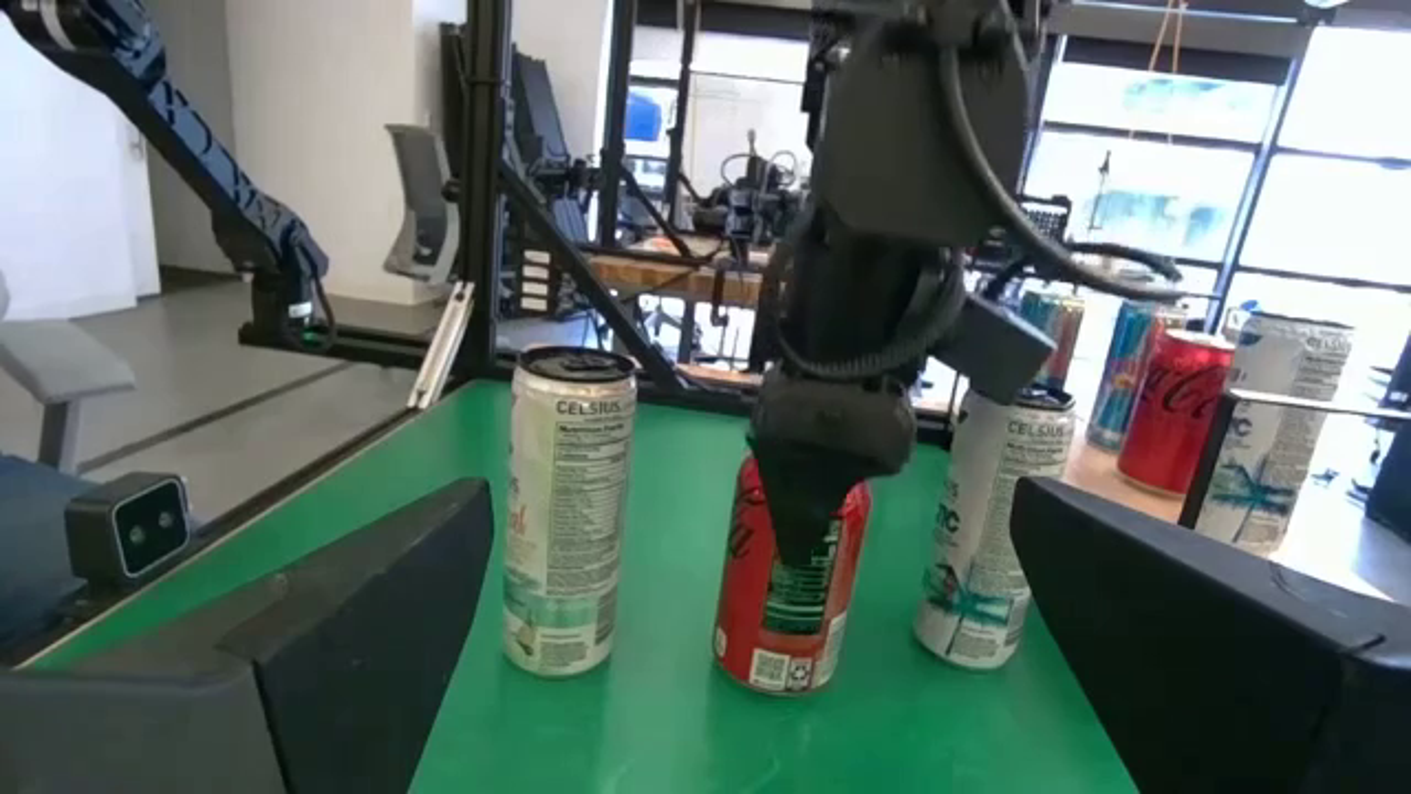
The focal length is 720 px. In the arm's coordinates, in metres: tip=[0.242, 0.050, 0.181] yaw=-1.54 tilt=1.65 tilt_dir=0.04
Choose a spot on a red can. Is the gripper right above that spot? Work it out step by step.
Red can: at (781, 616)
Going straight down, the gripper lands: below the picture
Gap right in the picture ~ 0.047 m
Gap up in the picture ~ 0.209 m
Picture right, in the arm's axes = (cos(yaw), sin(yaw)) = (cos(-1.54), sin(-1.54)) = (0.031, -1.000)
Picture up, in the arm's axes = (-sin(yaw), cos(yaw)) = (1.000, 0.031)
Move = gap right * picture right + gap up * picture up = 0.047 * (0.031, -1.000) + 0.209 * (1.000, 0.031) = (0.210, -0.041) m
Target = tip + move = (0.242, 0.050) + (0.210, -0.041) = (0.452, 0.009) m
Length of the move = sqrt(0.210**2 + (-0.041)**2) = 0.214 m
Lined up (within 0.02 m)? 0.214 >= 0.02, so no
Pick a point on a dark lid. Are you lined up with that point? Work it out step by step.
Dark lid: at (576, 365)
Going straight down, the gripper lands: below the picture
Gap right in the picture ~ -0.064 m
Gap up in the picture ~ 0.225 m
Picture right, in the arm's axes = (cos(yaw), sin(yaw)) = (cos(-1.54), sin(-1.54)) = (0.031, -1.000)
Picture up, in the arm's axes = (-sin(yaw), cos(yaw)) = (1.000, 0.031)
Move = gap right * picture right + gap up * picture up = -0.064 * (0.031, -1.000) + 0.225 * (1.000, 0.031) = (0.223, 0.071) m
Target = tip + move = (0.242, 0.050) + (0.223, 0.071) = (0.465, 0.121) m
Length of the move = sqrt(0.223**2 + 0.071**2) = 0.234 m
Lined up (within 0.02 m)? 0.234 >= 0.02, so no
